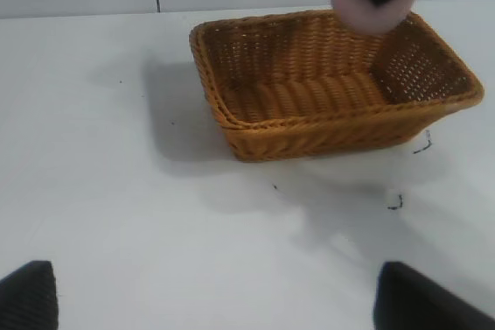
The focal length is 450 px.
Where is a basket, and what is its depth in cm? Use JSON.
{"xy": [320, 136], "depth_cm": 42.1}
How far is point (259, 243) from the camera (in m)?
0.401
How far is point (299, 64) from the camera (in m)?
0.525
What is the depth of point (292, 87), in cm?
52.7
